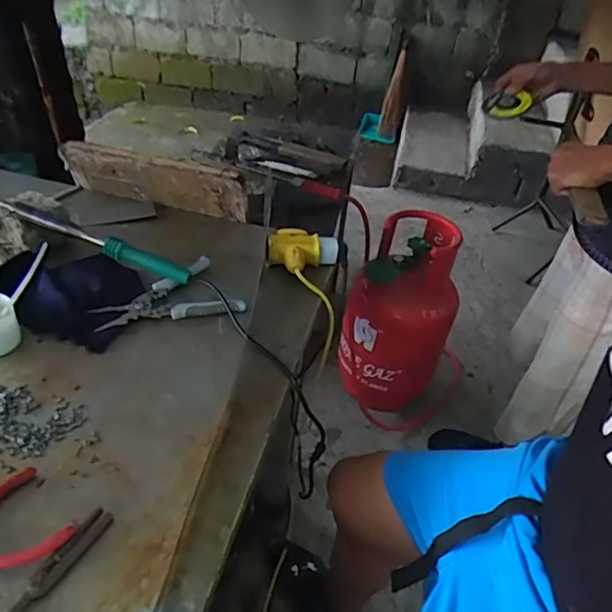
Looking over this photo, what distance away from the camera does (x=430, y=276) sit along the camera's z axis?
139.6cm

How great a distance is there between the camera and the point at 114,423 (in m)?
0.60

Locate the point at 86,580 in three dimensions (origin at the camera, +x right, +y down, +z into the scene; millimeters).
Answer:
(-190, 238, 472)

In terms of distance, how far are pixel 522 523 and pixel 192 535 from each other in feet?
0.97

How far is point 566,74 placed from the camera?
1116 millimetres

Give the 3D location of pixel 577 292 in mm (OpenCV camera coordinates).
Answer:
(462, -23, 929)

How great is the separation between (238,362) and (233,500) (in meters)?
0.18

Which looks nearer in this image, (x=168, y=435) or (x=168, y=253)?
(x=168, y=435)

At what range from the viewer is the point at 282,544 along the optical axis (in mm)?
1293

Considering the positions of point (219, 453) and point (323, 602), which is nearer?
point (219, 453)

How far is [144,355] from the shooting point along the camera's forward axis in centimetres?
68.7

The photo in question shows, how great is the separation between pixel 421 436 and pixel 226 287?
1.06 m

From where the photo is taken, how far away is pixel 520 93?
111.4 centimetres

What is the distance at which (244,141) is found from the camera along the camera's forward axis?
167.6 cm

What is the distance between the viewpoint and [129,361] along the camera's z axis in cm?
67.6

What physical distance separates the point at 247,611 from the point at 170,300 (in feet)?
2.68

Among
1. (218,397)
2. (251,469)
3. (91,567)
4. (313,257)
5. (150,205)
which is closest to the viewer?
(91,567)

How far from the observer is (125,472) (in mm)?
559

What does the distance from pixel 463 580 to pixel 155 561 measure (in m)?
0.28

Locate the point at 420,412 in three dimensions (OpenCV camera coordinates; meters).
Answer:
(0.347, 0.324, 1.652)

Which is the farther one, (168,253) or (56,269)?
(168,253)

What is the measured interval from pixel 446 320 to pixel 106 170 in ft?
3.07

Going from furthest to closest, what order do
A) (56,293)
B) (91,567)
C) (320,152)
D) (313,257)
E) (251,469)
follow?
1. (320,152)
2. (313,257)
3. (56,293)
4. (251,469)
5. (91,567)
